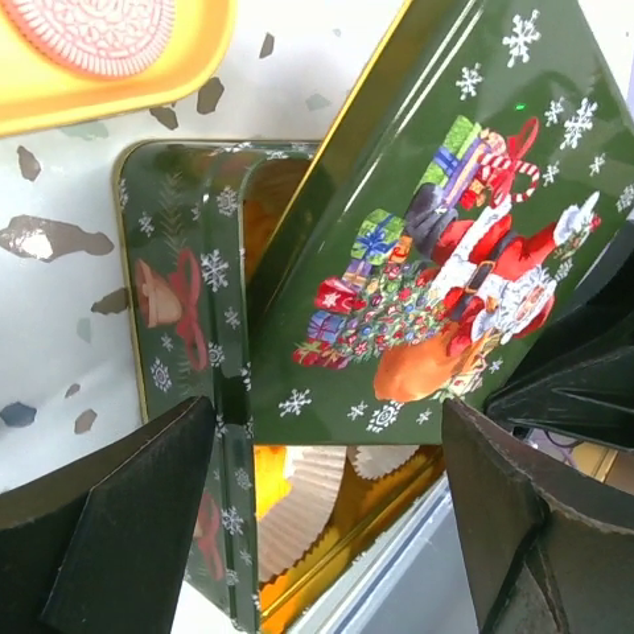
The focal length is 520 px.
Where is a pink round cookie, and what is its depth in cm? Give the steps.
Position in the image: (89, 29)
Edge pixels: (27, 39), (168, 39)
Span in pixels = 168 - 27 = 141 px
Real span ~ 3.6 cm
Depth = focal length * real span / span in pixels = 520 * 3.6 / 141 = 13.3 cm
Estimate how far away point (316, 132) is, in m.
0.216
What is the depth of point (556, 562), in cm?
6.9
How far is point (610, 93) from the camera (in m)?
0.179
